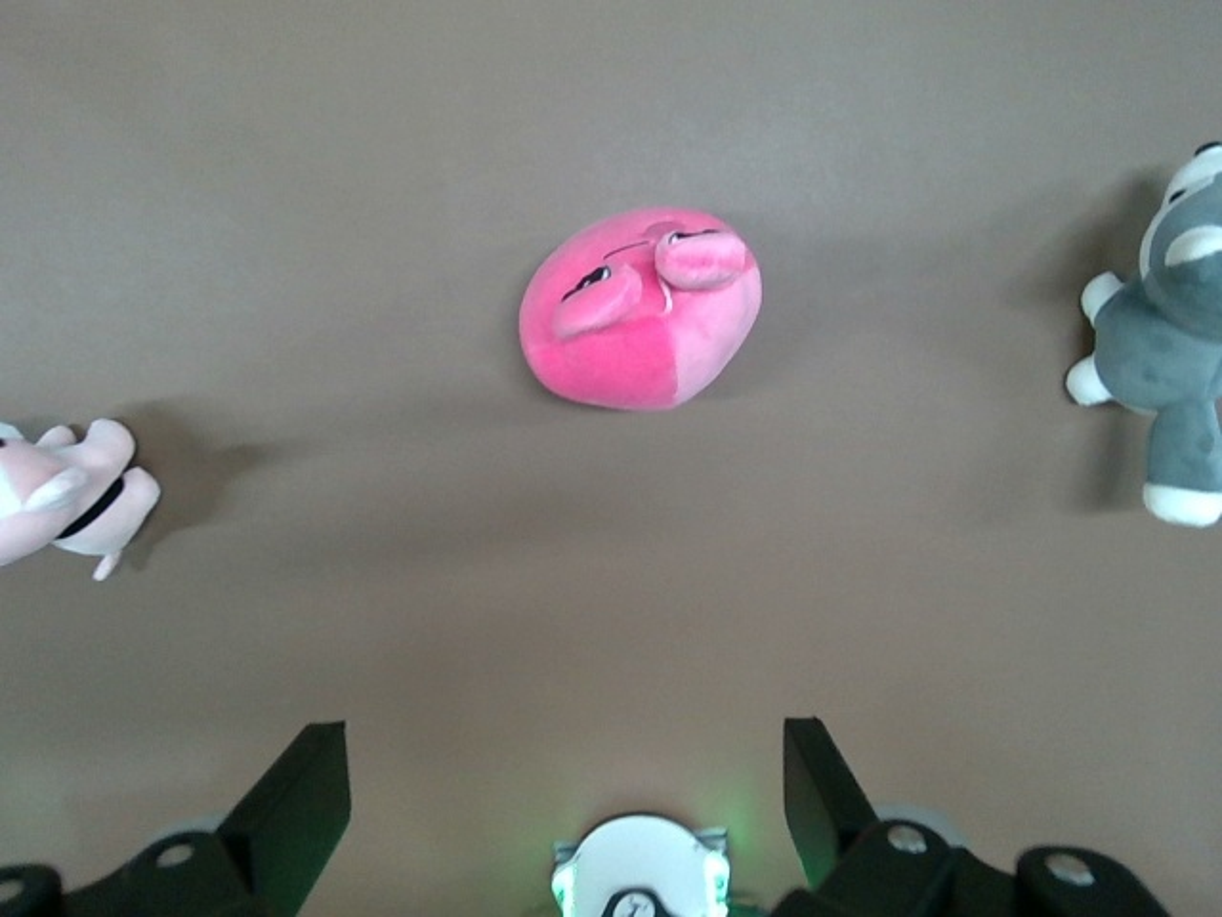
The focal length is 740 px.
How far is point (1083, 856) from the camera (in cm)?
9.5
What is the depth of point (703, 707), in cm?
73.9
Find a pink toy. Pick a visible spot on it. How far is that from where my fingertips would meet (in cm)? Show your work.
Where the fingertips would meet: pixel (566, 730), depth: about 16.4 cm
Pink toy: pixel (638, 310), depth: about 49.6 cm
Forward = object depth - fingertip depth = 49.6 - 16.4 = 33.2 cm
Right of the fingertips: about 2.6 cm
Down from the fingertips: about -16.1 cm
Straight-line distance = sqrt(forward^2 + right^2 + down^2) = sqrt(33.2^2 + 2.6^2 + (-16.1)^2) = 37.0 cm
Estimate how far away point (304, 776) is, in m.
0.13
